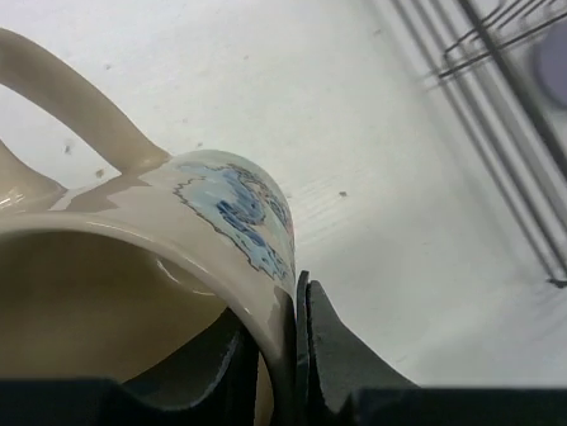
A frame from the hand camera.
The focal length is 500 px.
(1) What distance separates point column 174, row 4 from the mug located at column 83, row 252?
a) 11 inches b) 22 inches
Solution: a)
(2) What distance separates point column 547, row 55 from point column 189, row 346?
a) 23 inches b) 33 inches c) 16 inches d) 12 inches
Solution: c)
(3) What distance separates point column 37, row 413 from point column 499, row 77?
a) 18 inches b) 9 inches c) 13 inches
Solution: a)
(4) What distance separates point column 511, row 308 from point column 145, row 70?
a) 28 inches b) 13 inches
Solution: b)
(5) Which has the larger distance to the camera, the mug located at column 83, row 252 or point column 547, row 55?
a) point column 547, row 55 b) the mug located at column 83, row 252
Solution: a)
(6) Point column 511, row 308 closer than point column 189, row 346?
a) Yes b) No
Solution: b)
